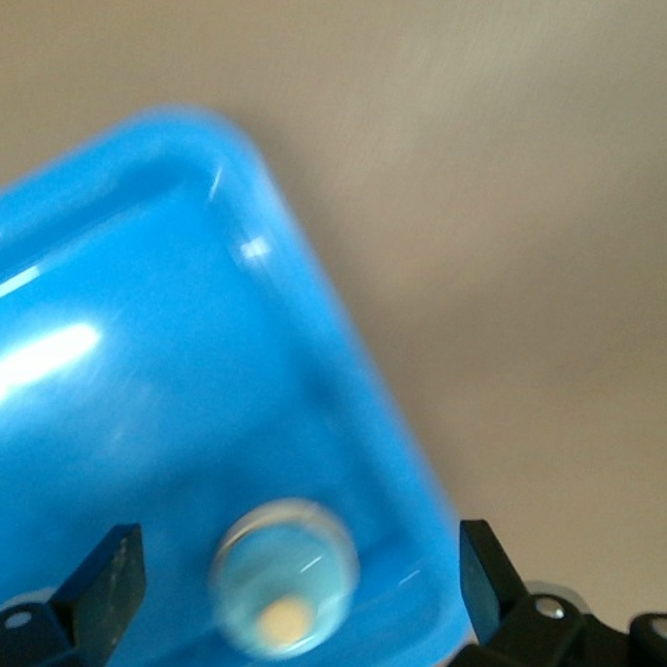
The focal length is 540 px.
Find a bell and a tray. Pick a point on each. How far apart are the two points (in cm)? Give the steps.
Bell: at (285, 577), depth ≈ 22.7 cm
Tray: at (348, 363), depth ≈ 21.5 cm
Difference across the image ≈ 9.5 cm
Depth difference = 22.7 − 21.5 = 1.2 cm
Straight-line distance = √(difference across the image² + depth difference²) = √(9.5² + 1.2²) = 9.6 cm
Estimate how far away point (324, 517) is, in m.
0.252
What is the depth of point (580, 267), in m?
0.252
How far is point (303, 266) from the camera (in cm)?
20.9
